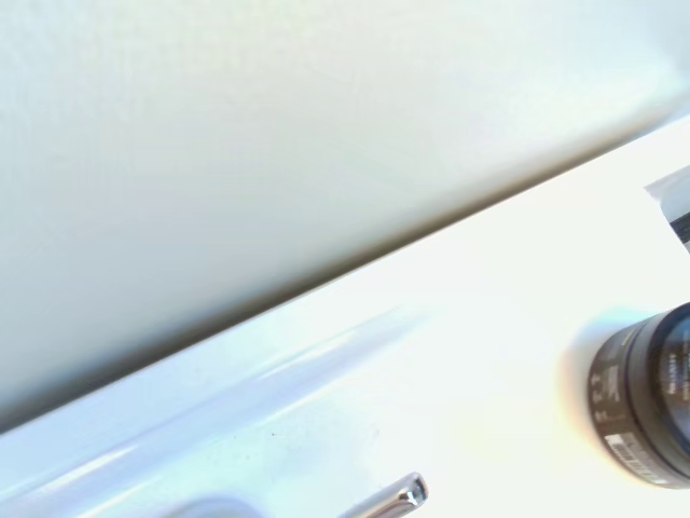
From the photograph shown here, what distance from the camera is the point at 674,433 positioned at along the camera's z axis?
24.8cm
